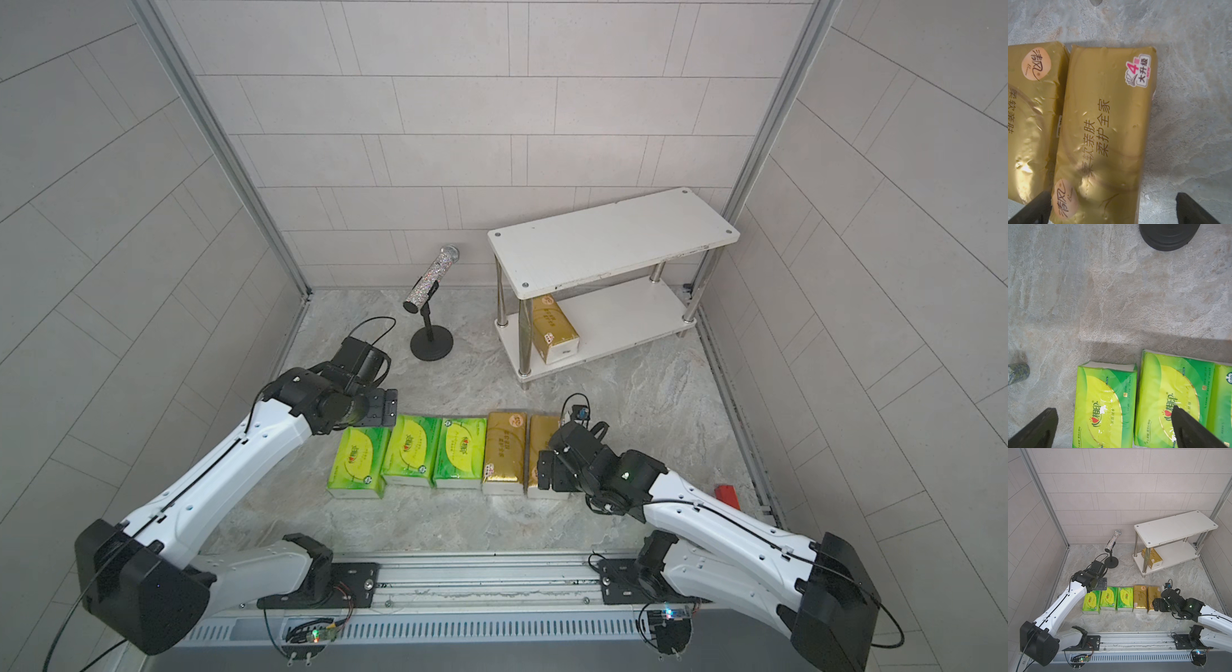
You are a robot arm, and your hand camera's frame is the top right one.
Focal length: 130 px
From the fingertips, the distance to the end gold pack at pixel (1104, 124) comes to 2 inches.
